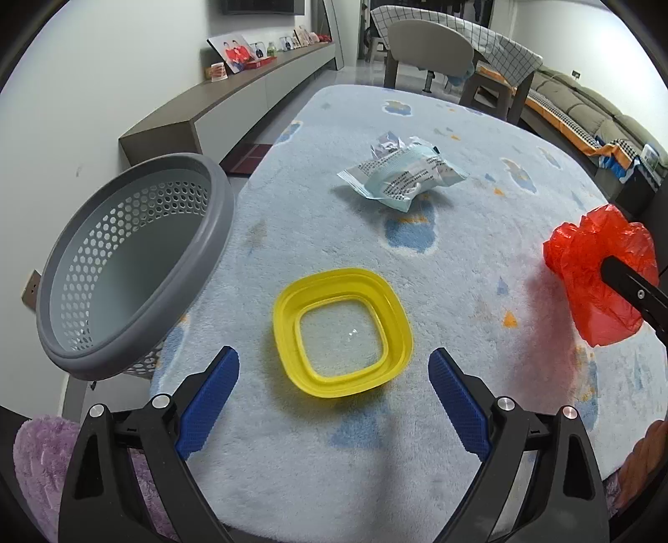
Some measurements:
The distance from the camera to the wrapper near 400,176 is twenty centimetres.
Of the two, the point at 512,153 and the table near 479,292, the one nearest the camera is the table near 479,292.
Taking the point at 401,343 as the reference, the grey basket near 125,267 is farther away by fifteen centimetres.
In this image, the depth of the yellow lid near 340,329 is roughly fifteen centimetres.
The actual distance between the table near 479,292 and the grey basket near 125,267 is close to forty-four centimetres.
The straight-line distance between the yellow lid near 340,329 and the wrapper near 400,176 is thirteen centimetres.
